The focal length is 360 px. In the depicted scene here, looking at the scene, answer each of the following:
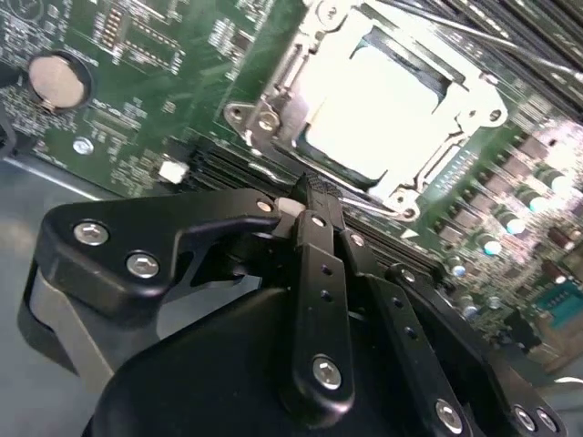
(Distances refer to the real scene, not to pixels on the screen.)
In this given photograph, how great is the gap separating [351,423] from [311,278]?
0.032 meters

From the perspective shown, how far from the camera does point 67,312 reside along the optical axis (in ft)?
0.217

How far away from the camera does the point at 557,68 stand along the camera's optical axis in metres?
0.141

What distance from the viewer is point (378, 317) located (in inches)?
3.45

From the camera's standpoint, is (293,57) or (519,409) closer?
(519,409)

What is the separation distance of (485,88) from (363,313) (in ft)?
0.362

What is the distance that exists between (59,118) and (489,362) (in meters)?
0.179

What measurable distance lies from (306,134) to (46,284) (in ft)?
0.355

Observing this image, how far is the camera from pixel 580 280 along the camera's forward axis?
18.1 centimetres

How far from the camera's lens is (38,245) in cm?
6.8

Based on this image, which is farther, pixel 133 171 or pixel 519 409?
pixel 133 171

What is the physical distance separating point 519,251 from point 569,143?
0.059m

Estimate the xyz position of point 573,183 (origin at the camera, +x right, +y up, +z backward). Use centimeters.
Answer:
(13.4, 1.6, -16.9)

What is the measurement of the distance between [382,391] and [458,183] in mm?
125

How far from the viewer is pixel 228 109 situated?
15.0cm

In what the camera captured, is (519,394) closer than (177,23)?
Yes

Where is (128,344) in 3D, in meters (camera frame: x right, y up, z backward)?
(-0.029, -0.023, -0.065)

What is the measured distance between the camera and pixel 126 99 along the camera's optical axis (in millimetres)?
148

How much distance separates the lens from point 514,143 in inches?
6.18

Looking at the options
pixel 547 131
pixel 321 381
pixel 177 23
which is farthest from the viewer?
pixel 547 131

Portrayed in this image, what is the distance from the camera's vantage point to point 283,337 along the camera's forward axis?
0.235 feet

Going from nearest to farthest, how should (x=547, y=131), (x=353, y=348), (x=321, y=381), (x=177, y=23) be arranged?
(x=321, y=381) < (x=353, y=348) < (x=177, y=23) < (x=547, y=131)

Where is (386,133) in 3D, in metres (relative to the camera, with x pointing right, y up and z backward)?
(0.040, 0.034, -0.148)
